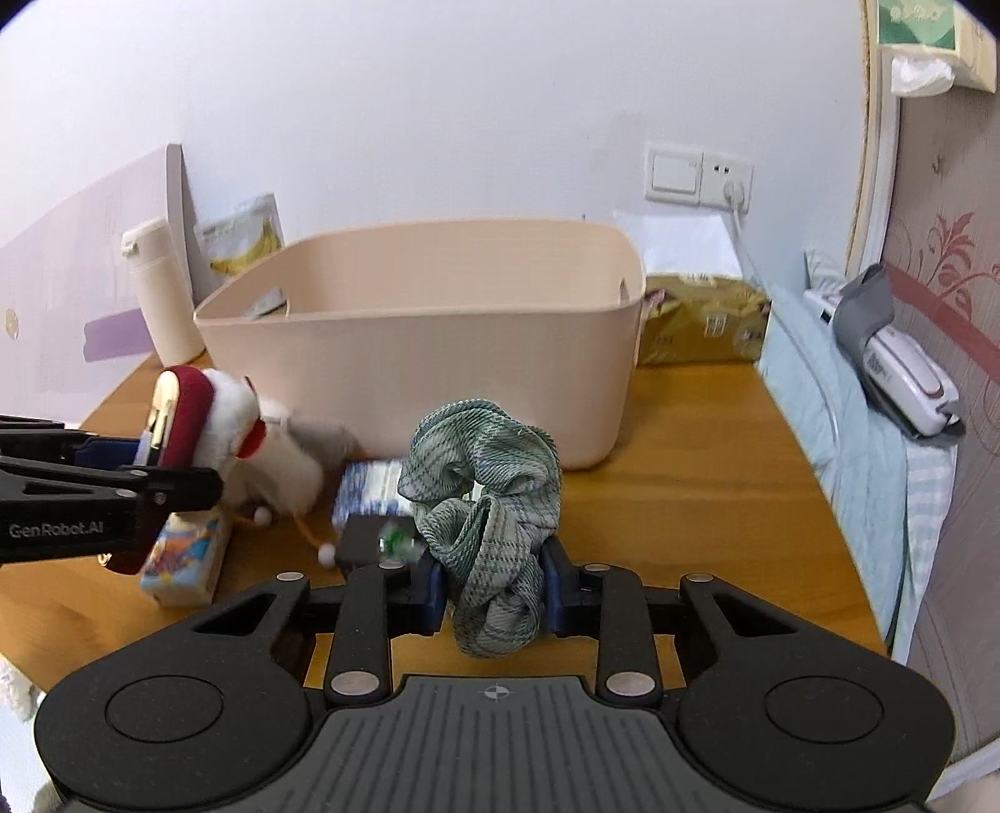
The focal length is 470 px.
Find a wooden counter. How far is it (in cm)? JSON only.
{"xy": [706, 449], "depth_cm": 30.8}
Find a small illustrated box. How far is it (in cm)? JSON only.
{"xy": [180, 556], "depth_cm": 22.5}
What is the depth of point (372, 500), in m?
0.258
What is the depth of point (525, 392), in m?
0.248
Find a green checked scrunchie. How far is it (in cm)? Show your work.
Location: (487, 495)
Opposite edges: (427, 548), (560, 497)
Apparent size = √((560 - 427)² + (548 - 497)²) = 142 px
Physical size ≈ 4.0 cm
Depth = focal length × physical size / apparent size = 470 × 4.0 / 142 = 13.2 cm
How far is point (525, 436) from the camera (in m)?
0.132
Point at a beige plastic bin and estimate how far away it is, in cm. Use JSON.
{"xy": [439, 337], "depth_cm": 22.7}
